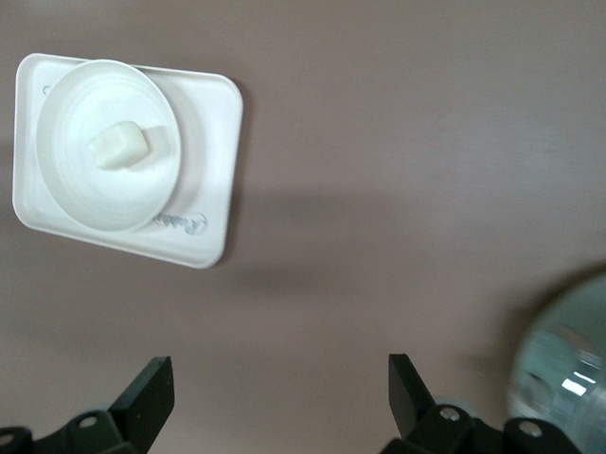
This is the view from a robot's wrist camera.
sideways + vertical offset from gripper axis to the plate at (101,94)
left: 23.1 centimeters / up: 18.8 centimeters

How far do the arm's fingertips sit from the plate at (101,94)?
42.1 centimeters

